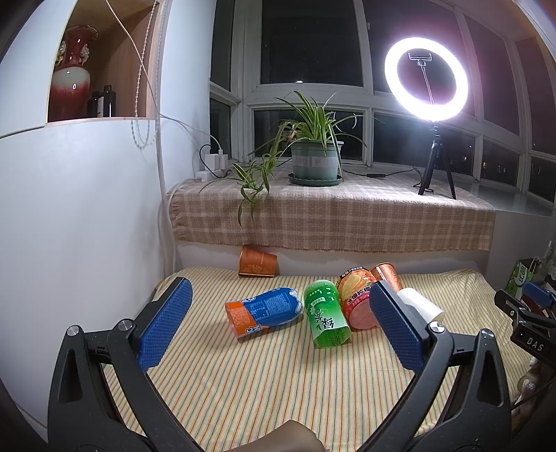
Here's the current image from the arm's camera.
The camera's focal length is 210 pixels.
Could you check if the white cylinder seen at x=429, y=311 is to the left or right of the green bottle in this image?
Right.
I need the orange cup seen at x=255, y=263 at the white cylinder. Do I move it left or right in the picture?
Right.
Quick one: the orange cup wider than 10 cm? Yes or no?
No.
Using the green bottle as the baseline, is the orange cup closer to the camera or farther from it?
Farther.
